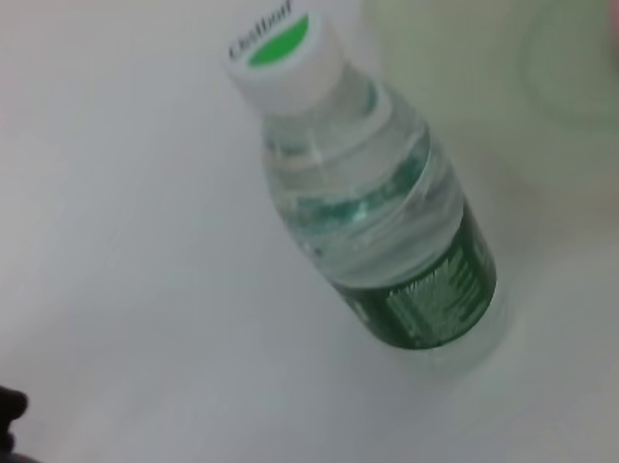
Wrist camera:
1. What does the bottle measure across, in cm?
5.6 cm.
2. If I'm looking through this camera, how far away is the bottle, in cm?
29.3 cm.
